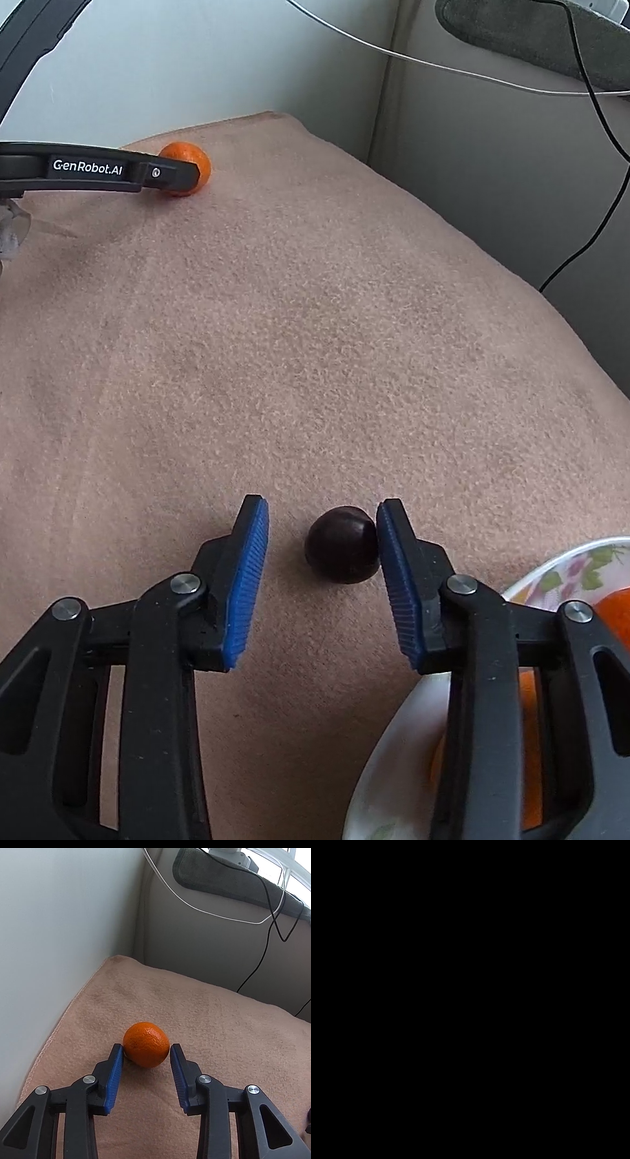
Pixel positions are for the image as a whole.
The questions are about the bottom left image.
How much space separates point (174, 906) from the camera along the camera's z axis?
27.6 centimetres

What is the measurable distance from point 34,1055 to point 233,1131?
0.17 meters

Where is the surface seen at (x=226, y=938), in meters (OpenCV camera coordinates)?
(0.143, -0.130, 0.291)

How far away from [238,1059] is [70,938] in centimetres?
19.0

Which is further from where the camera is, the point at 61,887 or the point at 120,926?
the point at 120,926

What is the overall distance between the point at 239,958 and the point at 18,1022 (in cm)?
37.0

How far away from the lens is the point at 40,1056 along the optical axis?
10.0 centimetres

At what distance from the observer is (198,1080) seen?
7.7 centimetres

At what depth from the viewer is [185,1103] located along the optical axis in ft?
0.22

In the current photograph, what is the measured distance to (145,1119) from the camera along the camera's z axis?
0.314 ft

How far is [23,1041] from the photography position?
0.274 feet

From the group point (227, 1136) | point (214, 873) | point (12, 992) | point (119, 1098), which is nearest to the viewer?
point (227, 1136)

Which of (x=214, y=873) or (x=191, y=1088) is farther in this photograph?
(x=214, y=873)

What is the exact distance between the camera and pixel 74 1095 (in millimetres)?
62

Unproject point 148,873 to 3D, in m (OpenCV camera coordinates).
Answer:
(-0.011, -0.246, 0.237)

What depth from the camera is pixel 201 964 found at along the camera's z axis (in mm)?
343

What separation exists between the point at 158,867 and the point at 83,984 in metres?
0.25
